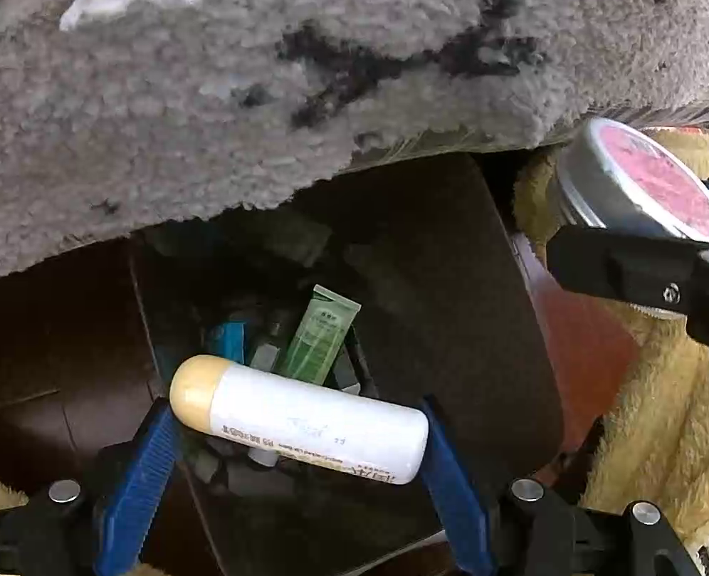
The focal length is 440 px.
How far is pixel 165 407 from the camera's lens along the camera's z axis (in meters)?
0.10

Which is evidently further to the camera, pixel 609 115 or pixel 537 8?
pixel 609 115

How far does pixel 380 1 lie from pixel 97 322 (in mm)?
335

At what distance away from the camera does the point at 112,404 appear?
0.31 meters

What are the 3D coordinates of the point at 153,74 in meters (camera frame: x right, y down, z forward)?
(-0.042, -0.047, 0.080)

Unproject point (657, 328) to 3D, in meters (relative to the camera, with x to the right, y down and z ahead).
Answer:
(0.214, 0.027, 0.253)

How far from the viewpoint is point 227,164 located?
0.13m

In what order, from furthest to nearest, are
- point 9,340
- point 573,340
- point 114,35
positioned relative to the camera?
point 573,340 > point 9,340 > point 114,35

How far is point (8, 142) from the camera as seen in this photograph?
7.2 centimetres

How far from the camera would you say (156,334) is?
0.548ft

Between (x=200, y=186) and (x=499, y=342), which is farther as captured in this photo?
(x=499, y=342)

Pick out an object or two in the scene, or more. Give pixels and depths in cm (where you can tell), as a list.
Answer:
- tin [646, 184]: 10.4 cm
- beige cap [198, 392]: 10.2 cm
- green tube [322, 337]
- dark brown floor [13, 362]: 28.4 cm
- dark bin [447, 290]: 24.0 cm

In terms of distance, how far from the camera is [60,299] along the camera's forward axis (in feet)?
1.02

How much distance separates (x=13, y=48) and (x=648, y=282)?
0.14 meters

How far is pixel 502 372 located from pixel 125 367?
287 mm

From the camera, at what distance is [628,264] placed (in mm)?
88

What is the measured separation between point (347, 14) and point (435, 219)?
0.16 m

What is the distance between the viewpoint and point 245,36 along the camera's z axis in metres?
0.08
